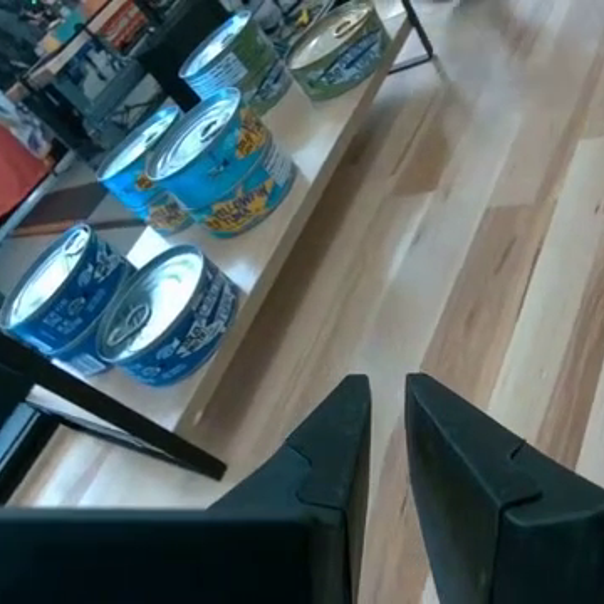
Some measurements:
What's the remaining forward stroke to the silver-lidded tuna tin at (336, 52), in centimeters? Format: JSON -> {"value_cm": 36.1}
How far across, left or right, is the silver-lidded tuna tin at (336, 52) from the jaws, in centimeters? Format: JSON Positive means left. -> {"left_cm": 1.6}
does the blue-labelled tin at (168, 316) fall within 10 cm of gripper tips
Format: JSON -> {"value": false}
